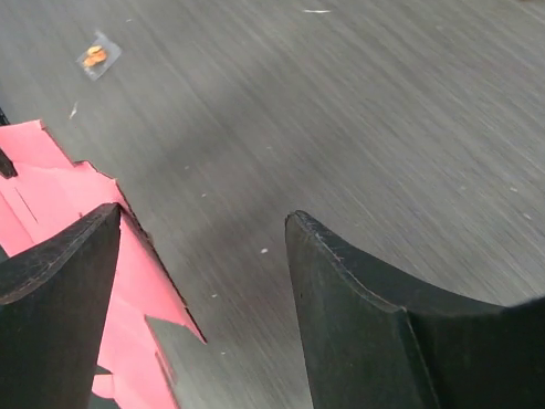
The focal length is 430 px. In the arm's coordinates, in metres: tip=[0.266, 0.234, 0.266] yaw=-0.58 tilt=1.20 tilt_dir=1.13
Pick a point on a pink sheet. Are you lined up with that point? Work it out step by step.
Pink sheet: pixel (22, 210)
Going straight down, the gripper lands at: (306, 265)
Offset right in the picture: about -0.145 m
Offset up in the picture: about 0.023 m
Picture right, in the arm's axes = (cos(yaw), sin(yaw)) = (cos(-0.58), sin(-0.58)) = (0.836, -0.548)
Picture up, in the arm's axes = (-sin(yaw), cos(yaw)) = (0.548, 0.836)
Move = offset right * picture right + offset up * picture up = -0.145 * (0.836, -0.548) + 0.023 * (0.548, 0.836) = (-0.109, 0.099) m
Goal = tip + move = (0.266, 0.234) + (-0.109, 0.099) = (0.157, 0.333) m
Distance to move = sqrt((-0.109)^2 + 0.099^2) = 0.147 m
Lined up (within 0.02 m)? 0.147 >= 0.02, so no
